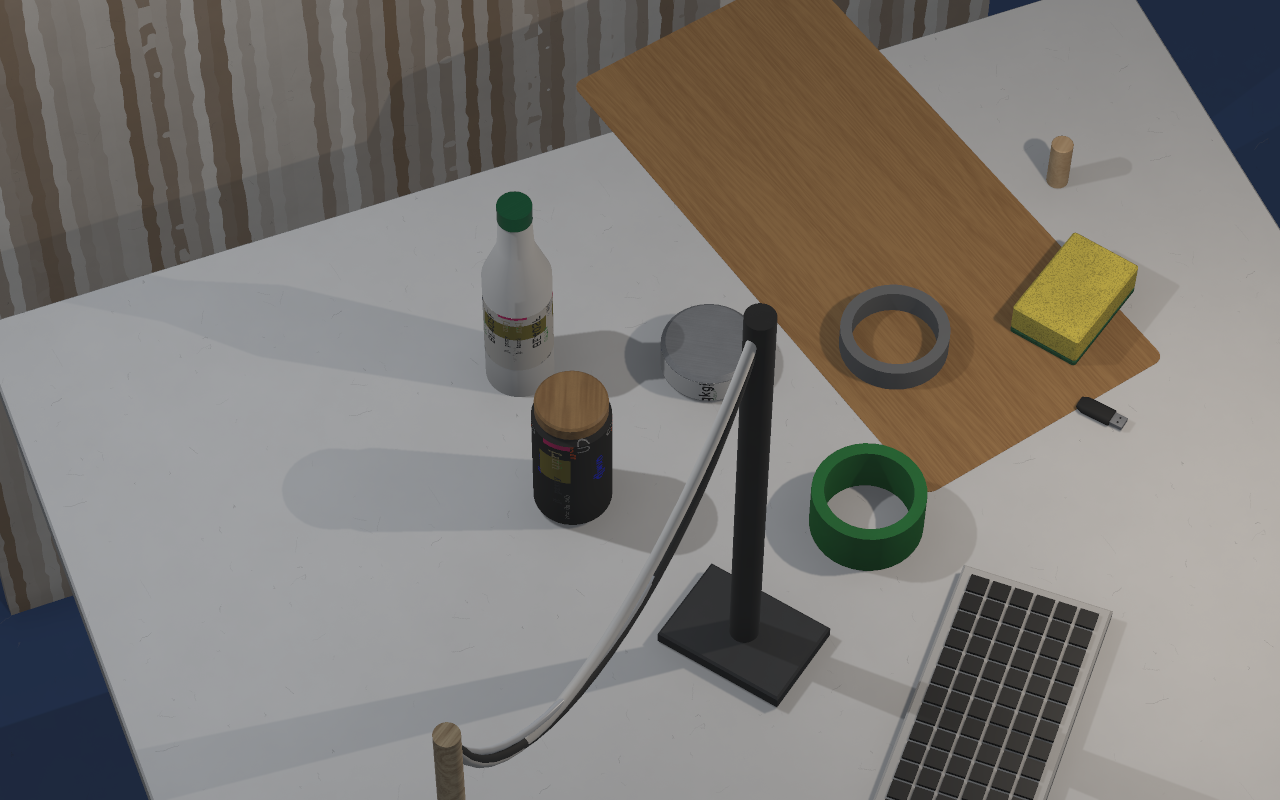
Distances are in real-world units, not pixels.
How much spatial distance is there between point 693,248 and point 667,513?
28.4cm

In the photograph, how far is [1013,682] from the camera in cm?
308.8

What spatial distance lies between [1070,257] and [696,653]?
51.6cm

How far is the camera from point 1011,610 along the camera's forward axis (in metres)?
3.13

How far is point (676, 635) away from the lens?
3115mm

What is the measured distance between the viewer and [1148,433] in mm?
3252

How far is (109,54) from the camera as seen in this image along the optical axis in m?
3.50

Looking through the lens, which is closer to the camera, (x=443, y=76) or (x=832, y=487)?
(x=832, y=487)

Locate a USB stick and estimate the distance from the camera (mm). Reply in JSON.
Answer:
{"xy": [1101, 412], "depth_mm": 3253}

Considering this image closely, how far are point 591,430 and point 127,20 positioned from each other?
68.7 cm

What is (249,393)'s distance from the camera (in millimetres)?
3272

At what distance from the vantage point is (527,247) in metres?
3.13

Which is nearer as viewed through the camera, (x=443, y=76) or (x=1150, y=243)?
(x=1150, y=243)

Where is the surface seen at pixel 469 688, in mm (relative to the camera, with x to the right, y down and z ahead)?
(-140, 237, 3102)

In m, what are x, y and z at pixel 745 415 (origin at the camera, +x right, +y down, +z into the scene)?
(0.080, 0.012, 2.848)

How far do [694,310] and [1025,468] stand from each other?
1.045 feet

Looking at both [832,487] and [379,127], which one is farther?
[379,127]

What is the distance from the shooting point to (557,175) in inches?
134.35

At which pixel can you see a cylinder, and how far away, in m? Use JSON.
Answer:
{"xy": [1059, 162], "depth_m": 3.375}
